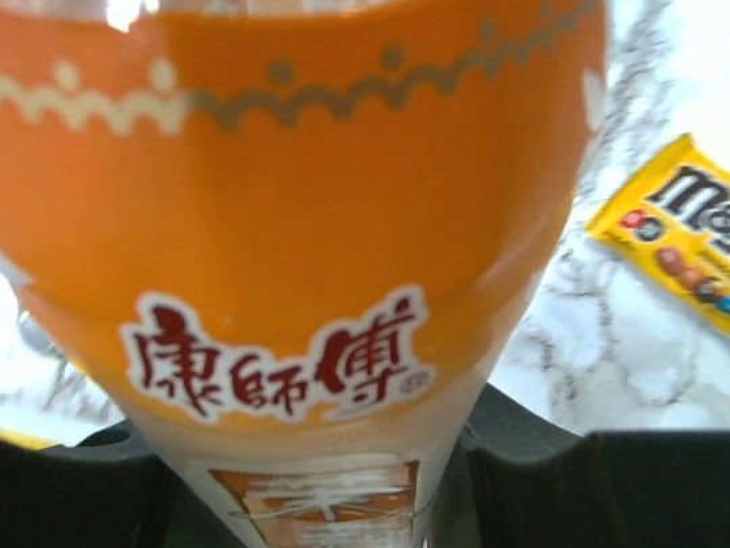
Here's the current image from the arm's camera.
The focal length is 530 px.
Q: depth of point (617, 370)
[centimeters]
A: Depth: 25.6 cm.
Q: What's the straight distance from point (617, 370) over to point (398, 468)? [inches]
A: That's roughly 8.7 in.
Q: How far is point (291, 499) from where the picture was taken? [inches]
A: That's 2.9 in.
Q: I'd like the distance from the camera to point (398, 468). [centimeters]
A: That's 7.1 cm.
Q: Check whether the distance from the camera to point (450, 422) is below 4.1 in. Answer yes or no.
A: Yes
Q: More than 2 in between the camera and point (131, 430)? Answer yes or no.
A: Yes
